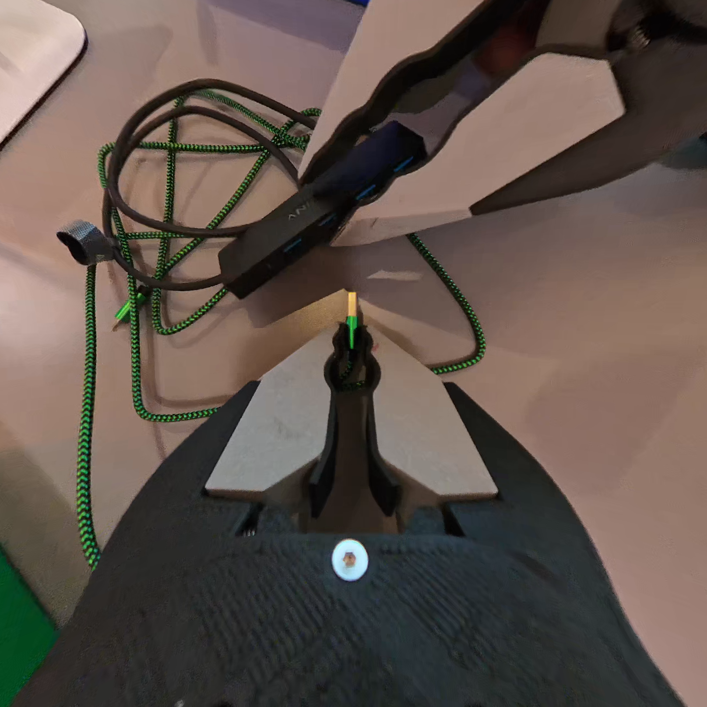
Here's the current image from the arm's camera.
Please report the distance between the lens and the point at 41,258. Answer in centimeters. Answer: Looking through the camera, the point at 41,258 is about 18.2 cm away.
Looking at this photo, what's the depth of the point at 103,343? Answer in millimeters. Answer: Relative to the camera, the point at 103,343 sits at a depth of 167 mm.
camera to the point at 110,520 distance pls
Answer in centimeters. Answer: The estimated depth of the point at 110,520 from the camera is 14.8 cm.
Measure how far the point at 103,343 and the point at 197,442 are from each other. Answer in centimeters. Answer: The point at 103,343 and the point at 197,442 are 14.0 cm apart.
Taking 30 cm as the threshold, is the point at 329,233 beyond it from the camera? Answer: Nope
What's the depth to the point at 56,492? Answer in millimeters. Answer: The camera is separated from the point at 56,492 by 153 mm.
